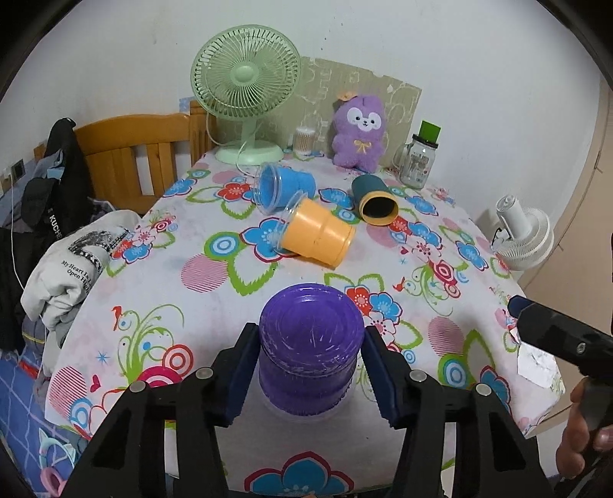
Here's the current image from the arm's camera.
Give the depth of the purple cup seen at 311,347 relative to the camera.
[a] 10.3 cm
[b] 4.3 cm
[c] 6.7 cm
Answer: [a]
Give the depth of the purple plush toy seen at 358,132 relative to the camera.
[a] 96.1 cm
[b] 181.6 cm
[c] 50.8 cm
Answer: [c]
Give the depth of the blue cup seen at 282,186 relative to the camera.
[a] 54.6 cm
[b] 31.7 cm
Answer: [b]
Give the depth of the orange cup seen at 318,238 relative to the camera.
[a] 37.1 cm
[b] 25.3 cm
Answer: [b]
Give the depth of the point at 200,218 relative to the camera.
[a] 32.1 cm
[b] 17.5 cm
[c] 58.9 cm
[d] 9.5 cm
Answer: [a]
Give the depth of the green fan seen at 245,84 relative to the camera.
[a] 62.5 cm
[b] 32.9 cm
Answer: [b]
